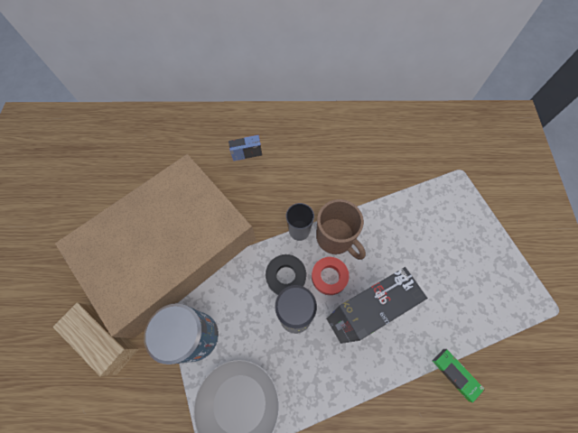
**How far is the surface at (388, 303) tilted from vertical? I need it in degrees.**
~90 deg

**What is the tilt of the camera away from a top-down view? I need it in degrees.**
~23 deg

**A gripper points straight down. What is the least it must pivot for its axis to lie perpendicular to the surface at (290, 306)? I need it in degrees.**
~0 deg

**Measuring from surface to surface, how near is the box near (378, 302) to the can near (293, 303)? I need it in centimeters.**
~2.3 centimeters

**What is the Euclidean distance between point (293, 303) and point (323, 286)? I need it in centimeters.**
~13.2 centimeters

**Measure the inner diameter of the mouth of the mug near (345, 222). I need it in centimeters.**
~6.4 centimeters

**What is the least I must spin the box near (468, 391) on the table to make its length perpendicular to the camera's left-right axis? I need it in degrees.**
~37 deg

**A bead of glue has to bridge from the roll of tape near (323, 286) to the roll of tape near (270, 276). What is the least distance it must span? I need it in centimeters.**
~0.9 centimeters

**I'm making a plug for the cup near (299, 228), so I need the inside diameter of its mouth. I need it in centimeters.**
~4.3 centimeters

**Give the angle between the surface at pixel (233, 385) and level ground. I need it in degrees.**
~0 deg

